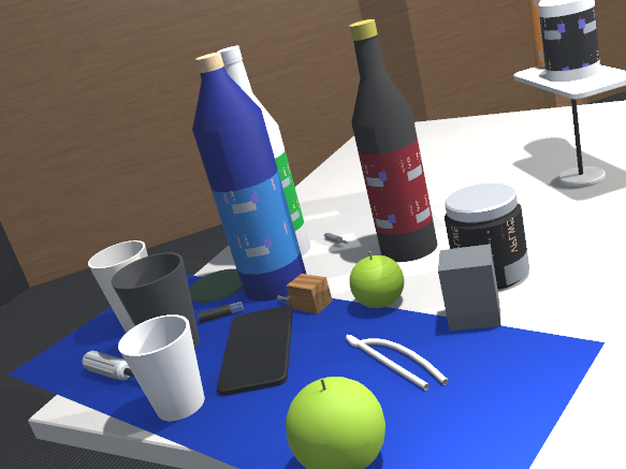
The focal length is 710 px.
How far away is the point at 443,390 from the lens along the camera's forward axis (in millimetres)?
668

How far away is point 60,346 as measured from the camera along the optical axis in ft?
3.090

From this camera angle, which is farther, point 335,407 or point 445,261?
point 445,261

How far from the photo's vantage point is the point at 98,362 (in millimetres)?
834

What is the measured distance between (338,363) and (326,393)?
0.175m

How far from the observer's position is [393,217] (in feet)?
2.960

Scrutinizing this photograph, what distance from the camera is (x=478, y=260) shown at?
0.729 meters

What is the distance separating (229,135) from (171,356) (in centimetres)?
27.7

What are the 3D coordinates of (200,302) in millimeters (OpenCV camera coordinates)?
(-153, 92, 960)

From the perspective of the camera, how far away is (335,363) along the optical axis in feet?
2.464

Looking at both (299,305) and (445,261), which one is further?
(299,305)

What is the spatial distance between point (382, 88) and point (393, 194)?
0.429 ft

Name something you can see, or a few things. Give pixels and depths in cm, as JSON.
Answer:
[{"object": "bottle", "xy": [390, 156], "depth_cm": 86.8}, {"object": "screwdriver", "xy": [106, 365], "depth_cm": 82.2}, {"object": "plug", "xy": [219, 311], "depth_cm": 90.0}, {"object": "block", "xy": [309, 293], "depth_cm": 84.7}]

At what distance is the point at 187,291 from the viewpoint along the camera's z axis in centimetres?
83.1

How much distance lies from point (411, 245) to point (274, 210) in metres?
0.183

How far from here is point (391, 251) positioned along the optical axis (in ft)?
3.046

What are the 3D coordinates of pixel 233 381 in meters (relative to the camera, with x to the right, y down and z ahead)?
(-0.084, 0.156, 0.750)
